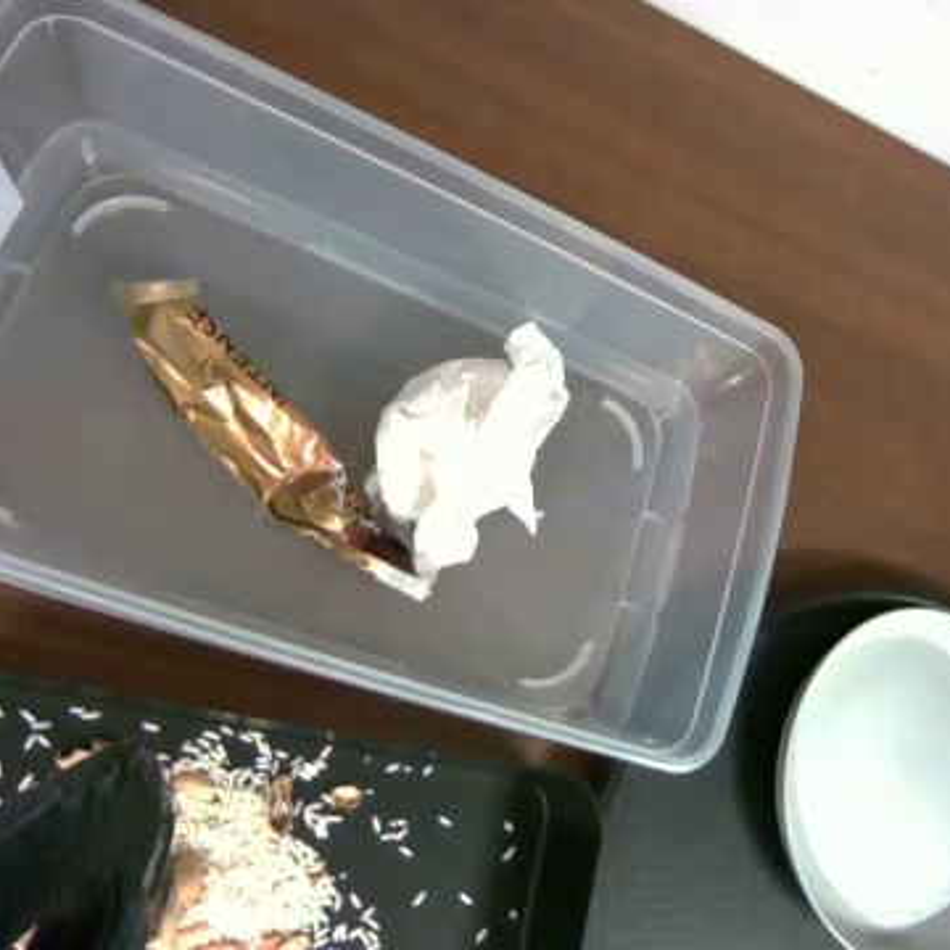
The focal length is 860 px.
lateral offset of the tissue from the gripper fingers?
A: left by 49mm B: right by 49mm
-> A: left by 49mm
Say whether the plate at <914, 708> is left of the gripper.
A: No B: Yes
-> A: No
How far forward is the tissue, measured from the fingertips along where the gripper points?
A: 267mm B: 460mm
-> A: 267mm
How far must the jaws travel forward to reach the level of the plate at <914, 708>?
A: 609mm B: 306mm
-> B: 306mm
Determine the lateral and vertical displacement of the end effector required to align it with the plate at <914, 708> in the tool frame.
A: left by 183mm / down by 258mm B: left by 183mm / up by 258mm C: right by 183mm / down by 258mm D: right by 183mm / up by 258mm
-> C: right by 183mm / down by 258mm
